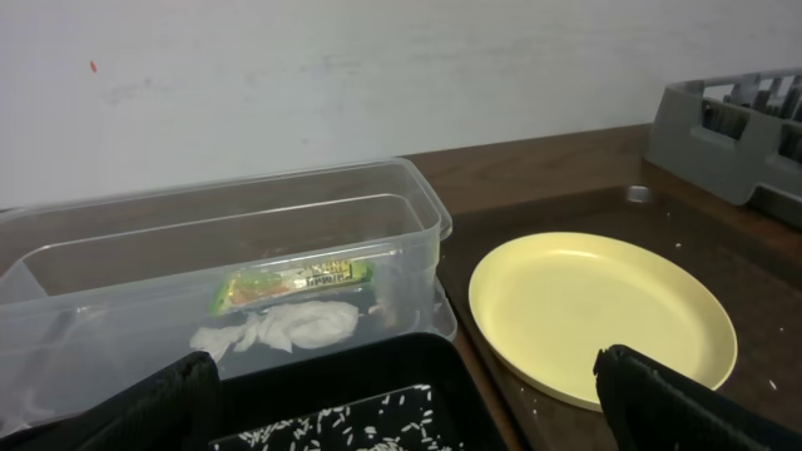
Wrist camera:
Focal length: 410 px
Input: how much further does the gripper need to advance to be level with the plate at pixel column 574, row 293
[A] 0.318 m
[B] 0.212 m
[C] 0.094 m
[D] 0.142 m
Output: B
Input: Looking down from my wrist, is the plate off to my left?
[A] No
[B] Yes
Output: A
